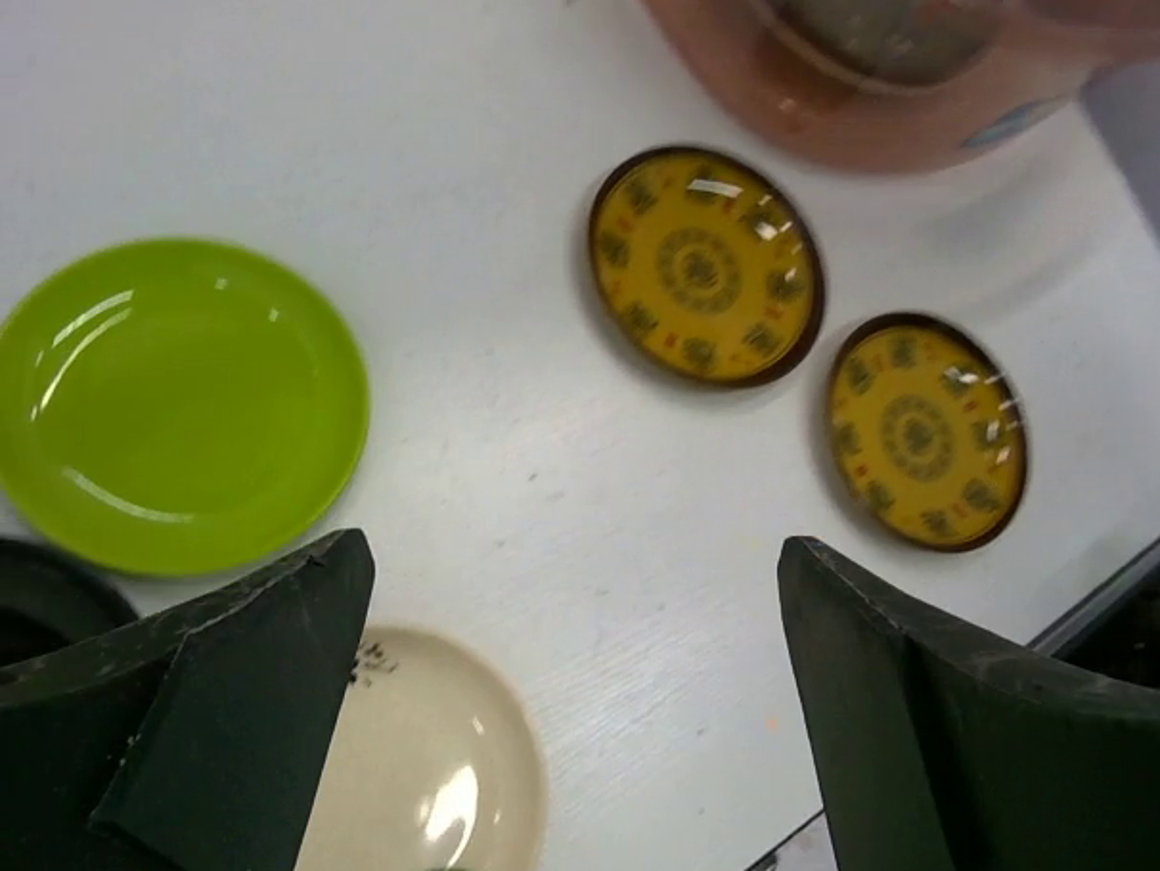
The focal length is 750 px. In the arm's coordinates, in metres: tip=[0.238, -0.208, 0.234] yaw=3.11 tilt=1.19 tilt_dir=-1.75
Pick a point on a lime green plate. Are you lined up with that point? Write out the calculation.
Lime green plate: at (184, 397)
Spot straight below the gripper: (426, 625)
Error right in the image ≈ -0.114 m
Error up in the image ≈ 0.095 m
Image right, in the arm's axes = (cos(yaw), sin(yaw)) = (cos(3.11), sin(3.11)) = (-1.000, 0.032)
Image up, in the arm's axes = (-sin(yaw), cos(yaw)) = (-0.032, -1.000)
Move = error right × image right + error up × image up = -0.114 × (-1.000, 0.032) + 0.095 × (-0.032, -1.000) = (0.111, -0.099) m
New position = tip + move = (0.238, -0.208) + (0.111, -0.099) = (0.349, -0.307) m
Length of the move = √(0.111² + (-0.099)²) = 0.149 m
Lined up (within 0.02 m)? 0.149 ≥ 0.02, so no
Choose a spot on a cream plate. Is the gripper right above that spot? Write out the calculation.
Cream plate: at (431, 785)
Spot straight below the gripper: (426, 625)
Error right in the image ≈ 0.007 m
Error up in the image ≈ -0.070 m
Image right, in the arm's axes = (cos(yaw), sin(yaw)) = (cos(3.11), sin(3.11)) = (-1.000, 0.032)
Image up, in the arm's axes = (-sin(yaw), cos(yaw)) = (-0.032, -1.000)
Move = error right × image right + error up × image up = 0.007 × (-1.000, 0.032) + (-0.070) × (-0.032, -1.000) = (-0.005, 0.070) m
New position = tip + move = (0.238, -0.208) + (-0.005, 0.070) = (0.233, -0.138) m
Length of the move = √((-0.005)² + 0.070²) = 0.070 m
Lined up (within 0.02 m)? 0.070 ≥ 0.02, so no
